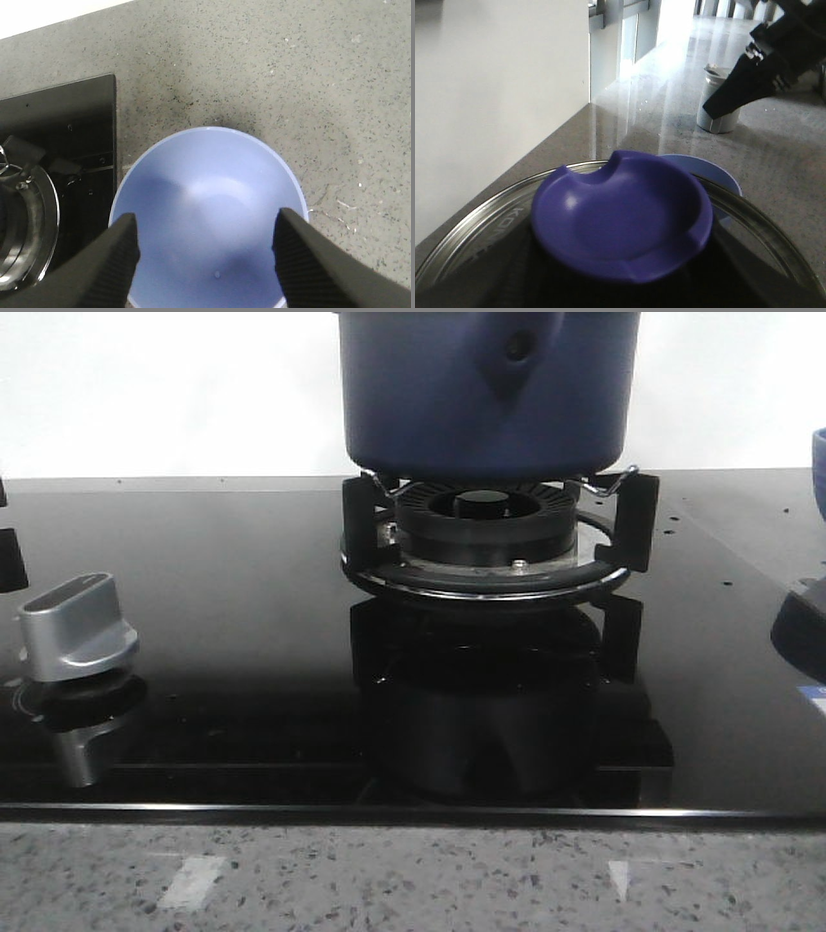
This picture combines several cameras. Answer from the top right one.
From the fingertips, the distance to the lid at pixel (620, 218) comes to 1.1 centimeters.
